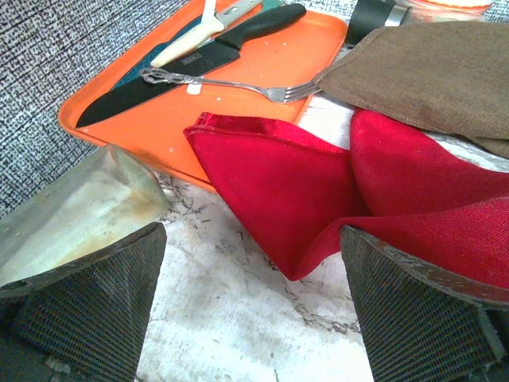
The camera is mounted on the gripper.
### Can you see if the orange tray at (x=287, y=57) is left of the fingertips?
no

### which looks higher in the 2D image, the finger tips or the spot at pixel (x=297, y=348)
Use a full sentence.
The finger tips are higher in the 2D image.

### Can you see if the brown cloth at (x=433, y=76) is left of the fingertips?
no

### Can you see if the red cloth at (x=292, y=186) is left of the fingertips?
no

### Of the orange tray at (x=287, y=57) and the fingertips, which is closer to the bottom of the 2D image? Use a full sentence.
The fingertips are nearer the bottom of the 2D image than the orange tray at (x=287, y=57).

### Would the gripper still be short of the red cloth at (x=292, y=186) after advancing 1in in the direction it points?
yes

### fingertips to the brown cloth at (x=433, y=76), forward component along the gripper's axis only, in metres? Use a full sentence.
Along the tool axis, the brown cloth at (x=433, y=76) sits beyond the tool tip by 0.166m.

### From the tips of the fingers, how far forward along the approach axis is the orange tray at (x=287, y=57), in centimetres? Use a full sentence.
The along-axis distance from the fingertips to the orange tray at (x=287, y=57) works out to 27.5cm.

